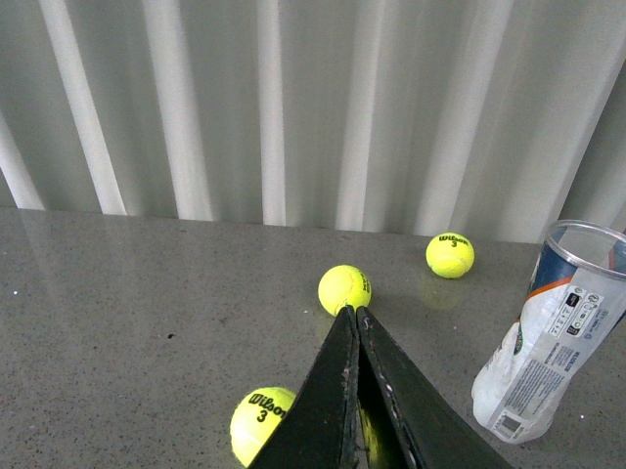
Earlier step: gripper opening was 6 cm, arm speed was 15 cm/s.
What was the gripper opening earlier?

The gripper opening was 6 cm.

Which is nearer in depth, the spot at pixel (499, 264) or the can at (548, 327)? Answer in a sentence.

That's the can at (548, 327).

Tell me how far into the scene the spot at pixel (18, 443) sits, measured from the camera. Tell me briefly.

Maybe 343 mm.

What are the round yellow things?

They are tennis balls.

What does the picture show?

A dark gripper reaches over a dark speckled surface with yellow tennis balls and a clear tube with a printed label, in front of a pale curtain.

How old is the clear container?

Can't tell from the photo.

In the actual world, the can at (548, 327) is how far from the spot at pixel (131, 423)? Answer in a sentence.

That's roughly 372 mm.

